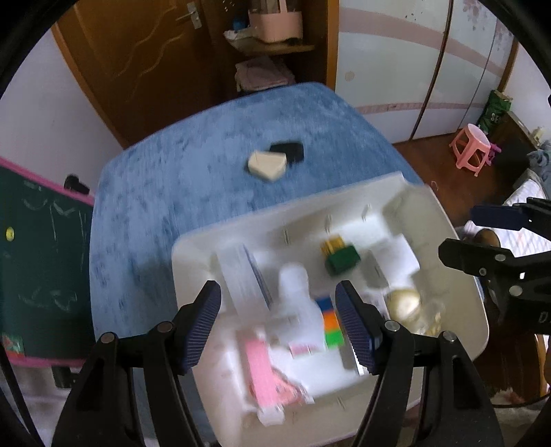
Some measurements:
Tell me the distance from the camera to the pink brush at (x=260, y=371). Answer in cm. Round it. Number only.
19
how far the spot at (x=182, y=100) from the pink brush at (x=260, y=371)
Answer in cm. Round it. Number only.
144
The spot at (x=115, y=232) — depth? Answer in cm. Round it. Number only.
32
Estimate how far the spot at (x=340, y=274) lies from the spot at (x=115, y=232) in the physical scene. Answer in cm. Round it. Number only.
39
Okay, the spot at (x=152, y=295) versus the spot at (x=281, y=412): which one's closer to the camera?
spot at (x=281, y=412)
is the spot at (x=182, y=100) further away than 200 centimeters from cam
No.
